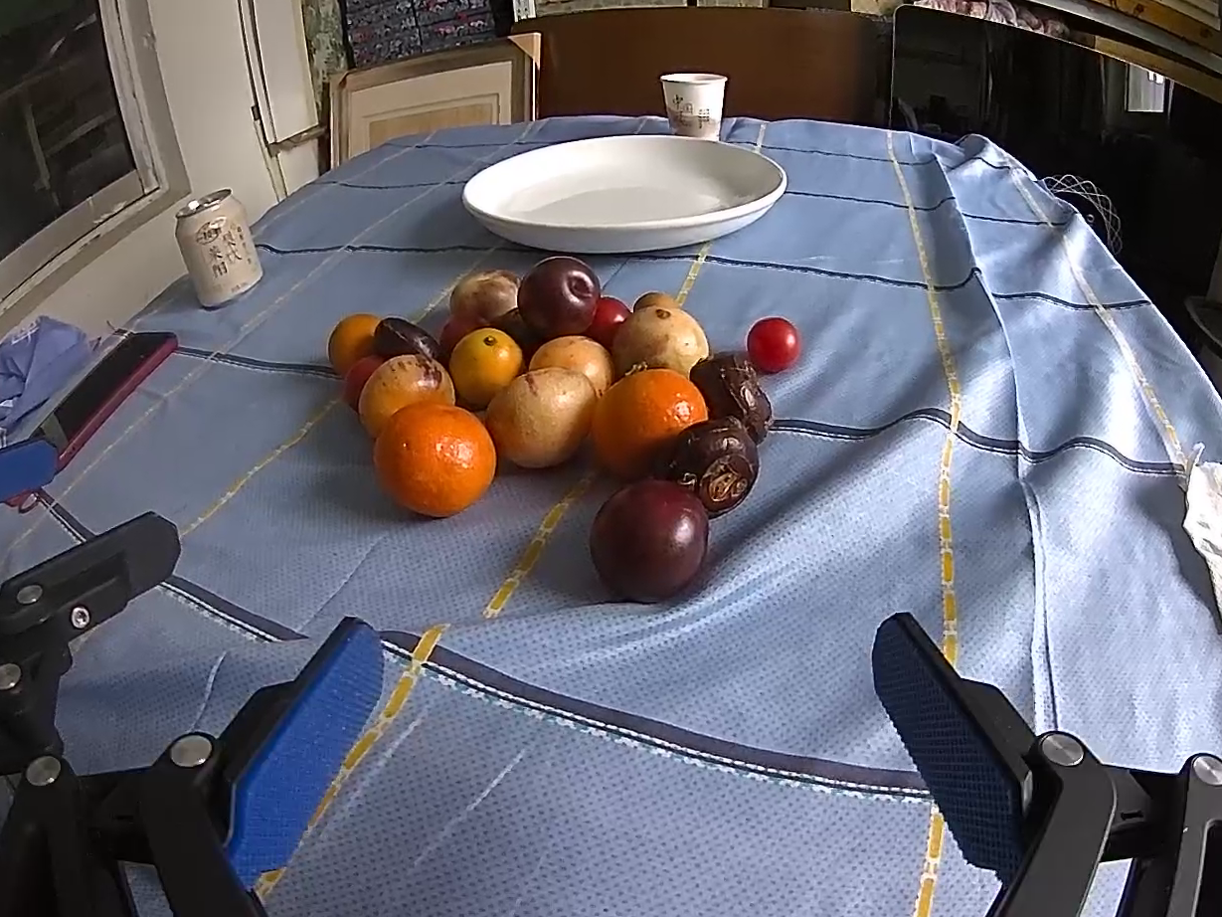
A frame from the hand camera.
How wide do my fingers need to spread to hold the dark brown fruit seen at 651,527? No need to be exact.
~4 centimetres
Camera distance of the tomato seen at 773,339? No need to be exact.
~29 centimetres
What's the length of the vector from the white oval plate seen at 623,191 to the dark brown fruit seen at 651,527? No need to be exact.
~41 centimetres
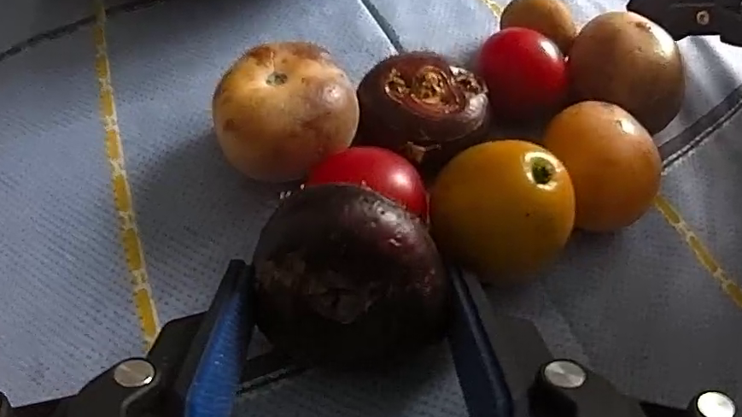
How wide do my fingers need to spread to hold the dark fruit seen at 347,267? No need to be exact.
~4 centimetres
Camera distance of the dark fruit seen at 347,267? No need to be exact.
~10 centimetres
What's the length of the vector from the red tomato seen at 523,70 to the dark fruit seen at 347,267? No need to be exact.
~9 centimetres
